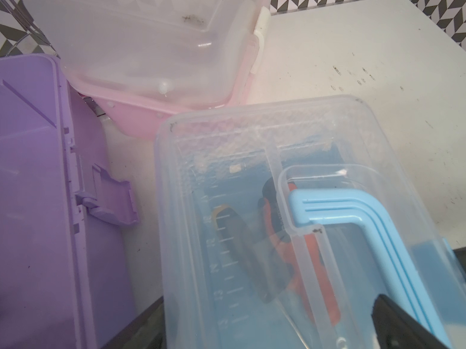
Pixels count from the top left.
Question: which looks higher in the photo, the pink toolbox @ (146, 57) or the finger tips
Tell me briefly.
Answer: In the photo, the pink toolbox @ (146, 57) appears higher than the finger tips.

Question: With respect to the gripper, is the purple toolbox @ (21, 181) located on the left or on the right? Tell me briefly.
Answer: Left, as far as I can tell.

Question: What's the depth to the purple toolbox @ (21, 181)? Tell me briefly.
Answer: Close to 21.8 cm.

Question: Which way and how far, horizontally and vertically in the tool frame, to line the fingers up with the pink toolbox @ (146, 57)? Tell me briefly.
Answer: Go 9.5 cm to the left and 10.0 cm up.

